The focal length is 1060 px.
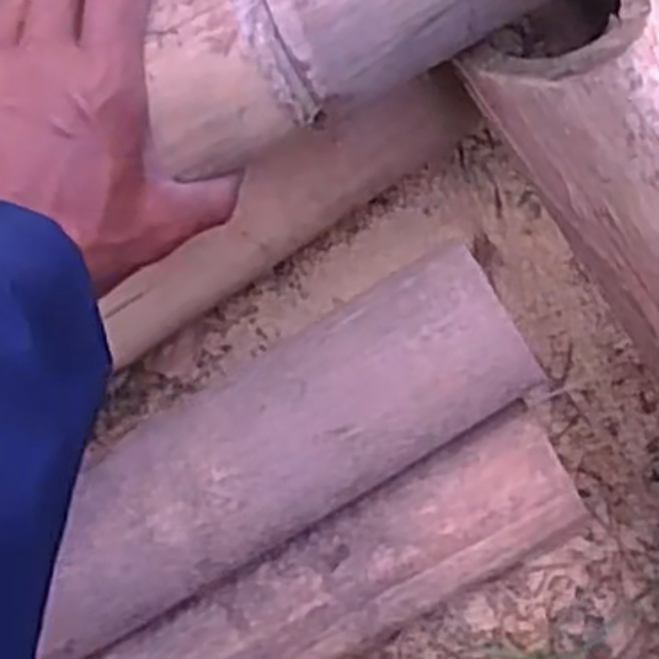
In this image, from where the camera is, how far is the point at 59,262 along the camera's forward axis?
0.373 metres

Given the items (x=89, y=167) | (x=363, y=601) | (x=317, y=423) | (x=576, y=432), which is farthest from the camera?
(x=576, y=432)

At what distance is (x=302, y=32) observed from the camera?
1.271ft

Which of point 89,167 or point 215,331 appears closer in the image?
point 89,167

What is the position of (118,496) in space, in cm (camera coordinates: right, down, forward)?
(-8.5, 6.8, 45.3)

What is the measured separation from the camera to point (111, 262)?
403mm

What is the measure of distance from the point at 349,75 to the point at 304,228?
13.0 cm

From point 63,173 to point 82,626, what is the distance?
192mm

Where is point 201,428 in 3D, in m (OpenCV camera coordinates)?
(-0.052, 0.041, 0.452)

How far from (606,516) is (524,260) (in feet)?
0.458

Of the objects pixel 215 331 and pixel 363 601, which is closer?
pixel 363 601

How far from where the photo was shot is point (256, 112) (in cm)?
40.0

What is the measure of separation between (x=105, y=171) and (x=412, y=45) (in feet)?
0.397

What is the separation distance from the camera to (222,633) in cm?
49.1

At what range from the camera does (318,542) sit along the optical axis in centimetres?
49.2

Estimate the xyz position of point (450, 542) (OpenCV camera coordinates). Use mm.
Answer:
(55, 95, 478)

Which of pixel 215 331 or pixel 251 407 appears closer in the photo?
pixel 251 407

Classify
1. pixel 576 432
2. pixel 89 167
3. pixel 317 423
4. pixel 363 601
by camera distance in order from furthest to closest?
pixel 576 432
pixel 363 601
pixel 317 423
pixel 89 167

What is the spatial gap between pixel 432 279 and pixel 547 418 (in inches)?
5.78

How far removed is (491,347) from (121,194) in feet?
0.516

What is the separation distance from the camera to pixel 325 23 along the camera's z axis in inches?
15.18

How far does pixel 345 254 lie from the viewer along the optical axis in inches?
22.38

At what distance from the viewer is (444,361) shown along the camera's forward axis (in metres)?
0.429
